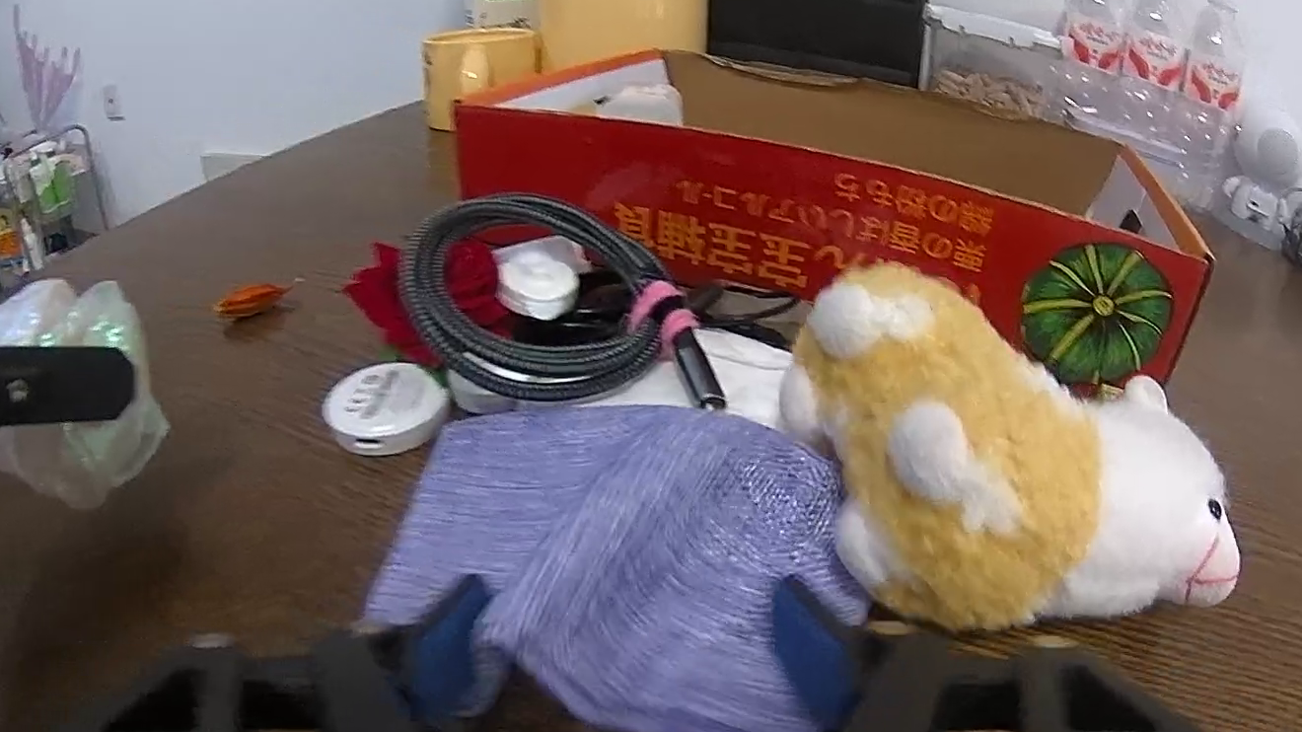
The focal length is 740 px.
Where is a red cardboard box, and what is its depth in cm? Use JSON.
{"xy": [787, 178], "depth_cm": 25.5}
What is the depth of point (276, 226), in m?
0.384
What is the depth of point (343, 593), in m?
0.170
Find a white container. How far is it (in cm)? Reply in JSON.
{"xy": [989, 62], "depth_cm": 48.6}
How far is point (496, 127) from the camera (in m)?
0.302
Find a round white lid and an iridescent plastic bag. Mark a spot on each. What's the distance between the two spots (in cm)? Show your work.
Round white lid: at (387, 409), depth ≈ 21.7 cm
Iridescent plastic bag: at (69, 463), depth ≈ 14.2 cm
Gap in the image plane ≈ 6.5 cm
Depth gap = 21.7 - 14.2 = 7.5 cm
Total distance = √(gap in the image plane² + depth gap²) = √(6.5² + 7.5²) = 9.9 cm
